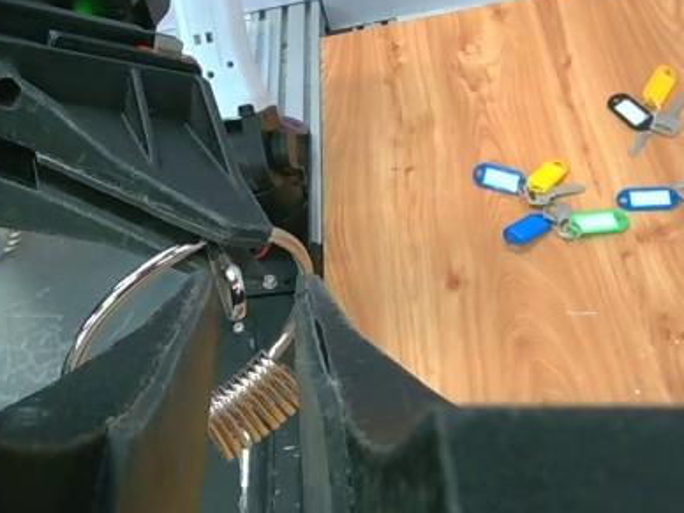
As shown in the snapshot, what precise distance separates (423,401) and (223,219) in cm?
9.9

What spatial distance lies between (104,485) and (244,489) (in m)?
0.517

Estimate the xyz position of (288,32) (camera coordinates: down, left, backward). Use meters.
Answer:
(-0.275, 0.066, -0.823)

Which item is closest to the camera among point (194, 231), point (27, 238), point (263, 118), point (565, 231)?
point (194, 231)

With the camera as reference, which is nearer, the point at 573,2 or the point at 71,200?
the point at 71,200

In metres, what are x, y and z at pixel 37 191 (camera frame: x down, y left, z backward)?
(-0.018, 0.084, -0.182)

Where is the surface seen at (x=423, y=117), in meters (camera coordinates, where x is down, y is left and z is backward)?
(-0.145, -0.084, -0.711)

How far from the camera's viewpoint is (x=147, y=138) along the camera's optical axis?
190mm

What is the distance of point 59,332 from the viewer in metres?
0.666

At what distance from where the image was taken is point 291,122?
2.344 ft

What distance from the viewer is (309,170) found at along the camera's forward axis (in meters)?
0.695

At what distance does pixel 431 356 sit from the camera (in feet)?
1.905

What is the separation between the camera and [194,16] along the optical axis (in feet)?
1.685

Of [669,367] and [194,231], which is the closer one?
[194,231]

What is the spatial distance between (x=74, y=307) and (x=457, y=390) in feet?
1.250

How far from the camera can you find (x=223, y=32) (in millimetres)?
520

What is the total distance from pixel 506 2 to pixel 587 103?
174 millimetres

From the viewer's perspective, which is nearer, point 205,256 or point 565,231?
point 205,256

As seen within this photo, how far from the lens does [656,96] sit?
654 millimetres

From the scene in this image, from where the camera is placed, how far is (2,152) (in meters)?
0.187

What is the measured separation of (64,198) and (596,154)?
562 mm

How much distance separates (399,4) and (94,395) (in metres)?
0.840

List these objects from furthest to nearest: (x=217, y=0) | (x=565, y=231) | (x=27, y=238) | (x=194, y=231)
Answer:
(x=27, y=238) → (x=565, y=231) → (x=217, y=0) → (x=194, y=231)
